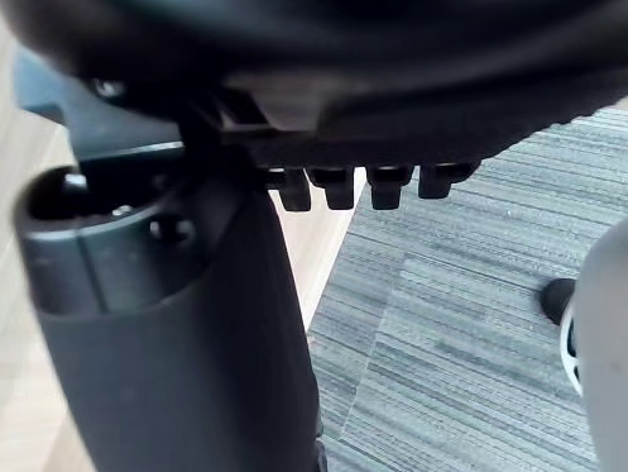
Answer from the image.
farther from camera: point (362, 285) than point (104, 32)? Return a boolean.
true
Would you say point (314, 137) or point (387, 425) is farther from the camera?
point (387, 425)
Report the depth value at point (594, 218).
approx. 51.4 cm
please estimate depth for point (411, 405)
approx. 54.9 cm
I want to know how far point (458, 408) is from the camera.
approx. 52.2 cm
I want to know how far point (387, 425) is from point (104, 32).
approx. 61.2 cm
